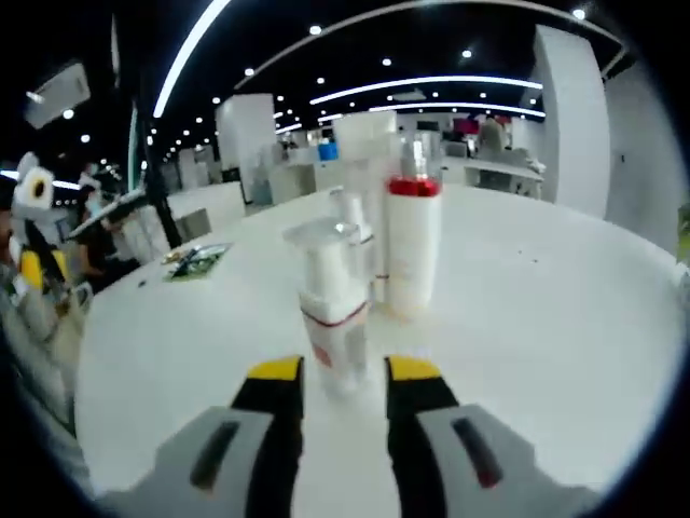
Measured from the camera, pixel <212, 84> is 9.1 ft away.
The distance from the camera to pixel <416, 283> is 0.6 ft.
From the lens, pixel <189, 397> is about 0.4 ft away.
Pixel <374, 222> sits 0.6 ft from the camera.
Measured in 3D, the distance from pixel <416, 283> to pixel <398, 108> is 20.6 ft.
